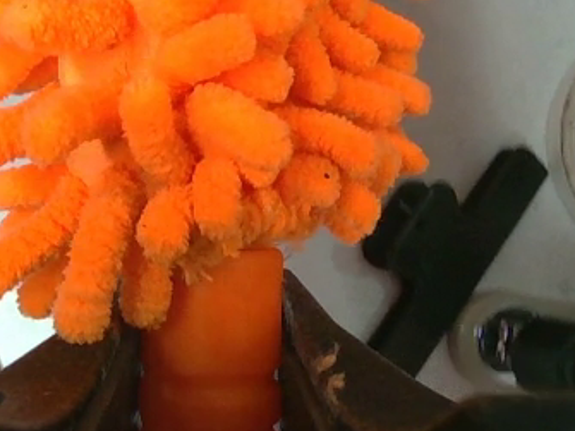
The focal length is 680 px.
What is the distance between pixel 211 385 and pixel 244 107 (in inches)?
1.74

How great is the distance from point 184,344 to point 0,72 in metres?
0.05

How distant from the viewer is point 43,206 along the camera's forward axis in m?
0.10

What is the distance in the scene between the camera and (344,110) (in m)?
0.12

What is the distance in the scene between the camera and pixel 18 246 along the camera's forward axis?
96 mm

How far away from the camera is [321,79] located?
109 millimetres

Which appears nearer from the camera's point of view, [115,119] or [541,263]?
[115,119]

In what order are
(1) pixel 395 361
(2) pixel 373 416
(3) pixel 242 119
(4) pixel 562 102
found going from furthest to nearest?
(4) pixel 562 102 → (1) pixel 395 361 → (3) pixel 242 119 → (2) pixel 373 416

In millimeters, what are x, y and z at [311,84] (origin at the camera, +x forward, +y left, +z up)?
(108, -4, 21)

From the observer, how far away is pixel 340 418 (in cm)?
6.9

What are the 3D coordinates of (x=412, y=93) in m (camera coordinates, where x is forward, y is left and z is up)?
(0.124, -0.022, 0.022)

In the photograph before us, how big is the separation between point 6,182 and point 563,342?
17.0cm

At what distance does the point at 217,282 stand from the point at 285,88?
32 millimetres

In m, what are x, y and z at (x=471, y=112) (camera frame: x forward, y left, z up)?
(0.267, -0.070, 0.040)

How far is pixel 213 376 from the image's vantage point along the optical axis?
10.7 centimetres

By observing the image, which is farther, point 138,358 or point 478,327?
point 478,327

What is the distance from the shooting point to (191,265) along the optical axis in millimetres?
104

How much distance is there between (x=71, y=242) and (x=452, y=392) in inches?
7.66

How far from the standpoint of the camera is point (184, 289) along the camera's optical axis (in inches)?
4.21

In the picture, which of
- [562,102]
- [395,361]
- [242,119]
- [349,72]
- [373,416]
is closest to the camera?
[373,416]

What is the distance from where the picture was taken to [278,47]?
10.1 centimetres

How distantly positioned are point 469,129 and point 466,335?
7.7 cm

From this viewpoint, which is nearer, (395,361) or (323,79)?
(323,79)
